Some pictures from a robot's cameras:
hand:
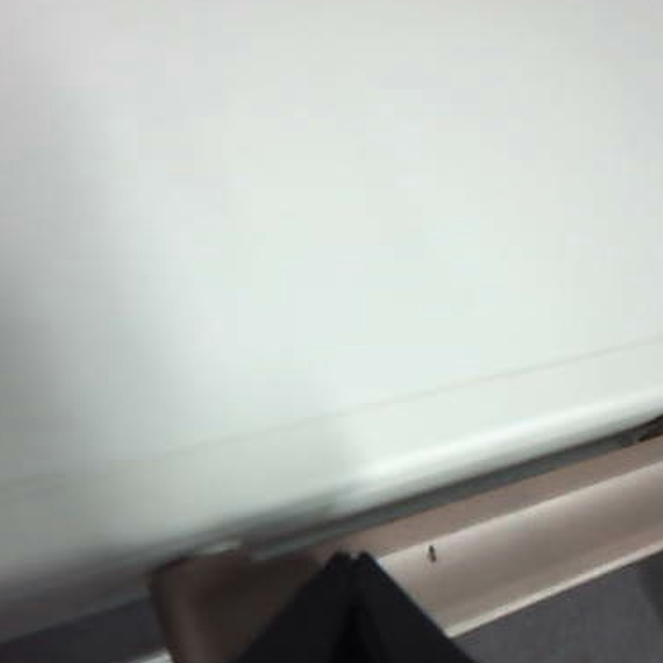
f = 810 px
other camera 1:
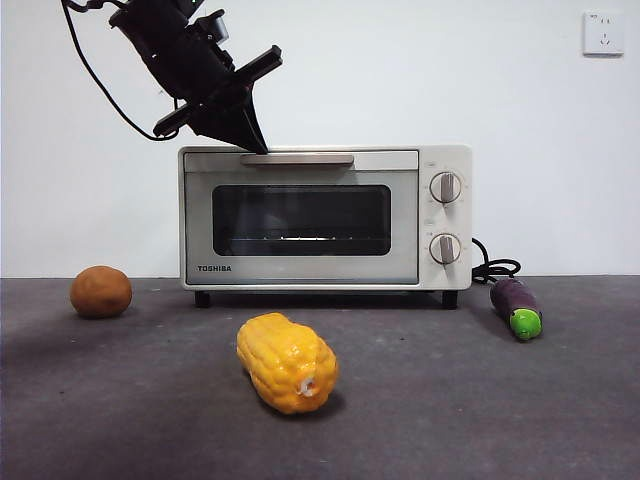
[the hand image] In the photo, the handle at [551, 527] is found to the right of the gripper.
